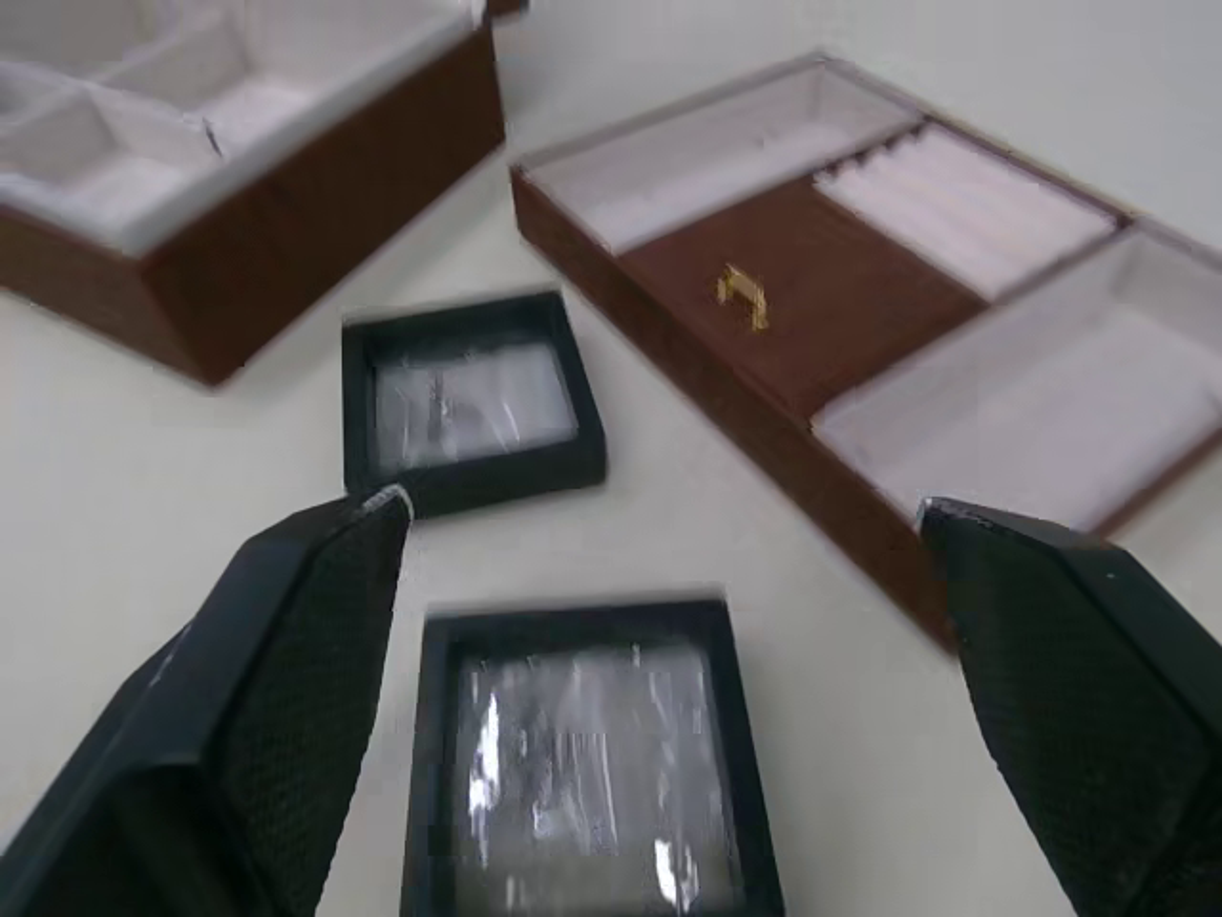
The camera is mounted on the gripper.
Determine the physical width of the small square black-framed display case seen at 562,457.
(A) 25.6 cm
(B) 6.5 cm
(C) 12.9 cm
B

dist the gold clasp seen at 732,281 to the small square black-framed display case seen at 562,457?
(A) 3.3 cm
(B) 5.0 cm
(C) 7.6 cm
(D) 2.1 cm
C

